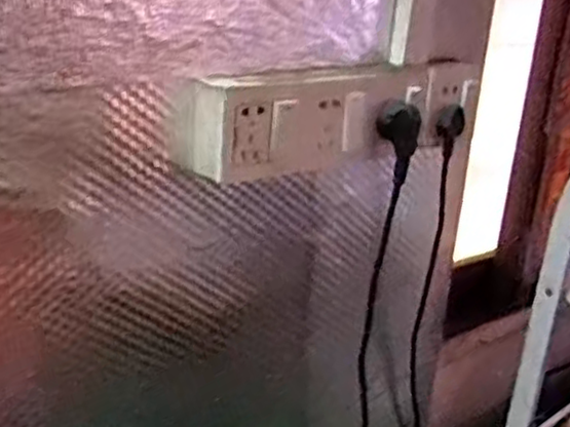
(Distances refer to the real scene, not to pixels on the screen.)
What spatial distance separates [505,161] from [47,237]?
0.781 meters

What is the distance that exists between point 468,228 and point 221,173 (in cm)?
69.6

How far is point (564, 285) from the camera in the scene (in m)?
1.011

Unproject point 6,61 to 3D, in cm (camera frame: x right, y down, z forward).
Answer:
(-20.4, -11.2, 57.7)

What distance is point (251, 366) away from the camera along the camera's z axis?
0.894m

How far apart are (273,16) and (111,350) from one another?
34.4cm

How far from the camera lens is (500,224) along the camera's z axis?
3.974ft

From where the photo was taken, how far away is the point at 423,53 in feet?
2.858

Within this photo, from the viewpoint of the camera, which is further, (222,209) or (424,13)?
(424,13)

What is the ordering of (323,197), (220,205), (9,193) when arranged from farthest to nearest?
(323,197) > (220,205) > (9,193)

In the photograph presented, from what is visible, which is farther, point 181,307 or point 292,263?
point 292,263

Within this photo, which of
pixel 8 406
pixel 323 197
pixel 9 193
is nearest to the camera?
pixel 9 193

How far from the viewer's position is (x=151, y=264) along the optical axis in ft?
2.368

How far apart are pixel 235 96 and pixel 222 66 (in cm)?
4.8

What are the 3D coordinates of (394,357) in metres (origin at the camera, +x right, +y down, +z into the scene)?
(0.147, 0.193, 1.053)

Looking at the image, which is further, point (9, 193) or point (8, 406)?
point (8, 406)

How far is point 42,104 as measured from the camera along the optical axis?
604mm

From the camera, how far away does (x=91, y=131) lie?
0.641 m

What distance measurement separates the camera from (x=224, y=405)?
87.7 centimetres

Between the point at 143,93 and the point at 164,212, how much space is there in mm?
112

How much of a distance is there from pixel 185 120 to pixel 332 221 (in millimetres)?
242

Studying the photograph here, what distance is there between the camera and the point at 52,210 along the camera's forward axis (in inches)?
25.10

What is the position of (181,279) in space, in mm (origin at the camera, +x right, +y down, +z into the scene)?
(-99, 63, 754)
